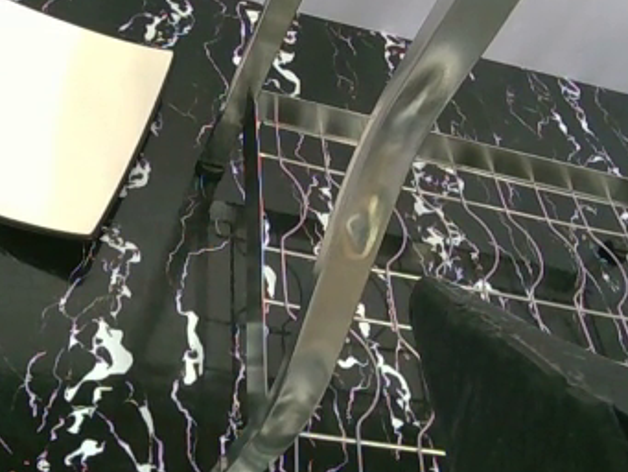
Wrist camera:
At what distance from the camera does pixel (249, 87) appear?
Answer: About 495 mm from the camera.
Please report the distance between the lens and pixel (118, 415).
Answer: Looks like 416 mm.
Depth to pixel (623, 238), please.
Answer: Estimated at 708 mm.
camera distance: pixel (547, 246) less than pixel (516, 82)?
Answer: Yep
Would pixel (201, 39) be more than 1100 mm from the camera in this shot?
Answer: Nope
how far apart pixel (312, 279) and pixel (118, 415)
Answer: Straight line: 191 mm.
how far between pixel (201, 39) and pixel (249, 87)
Answer: Just about 188 mm.
Estimate the distance between the camera and pixel (312, 279).
Answer: 291 mm from the camera.
